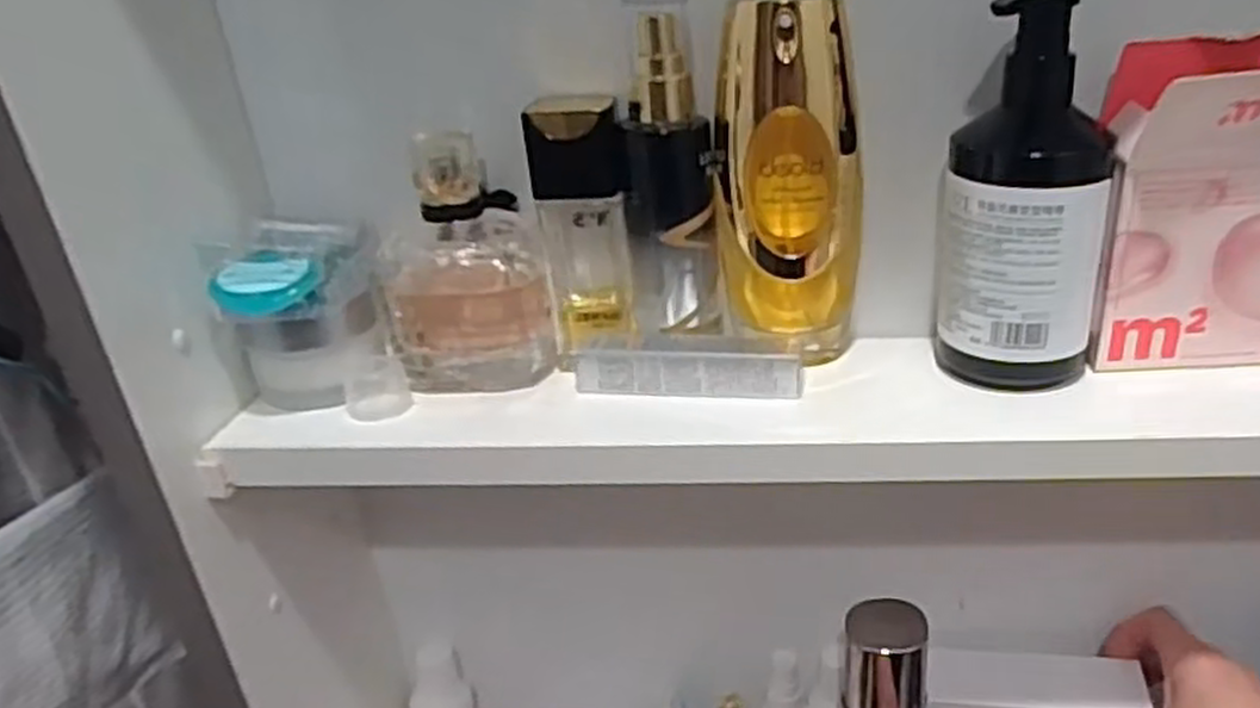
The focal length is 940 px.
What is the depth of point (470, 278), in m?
0.38
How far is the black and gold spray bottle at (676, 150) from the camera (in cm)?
39.3
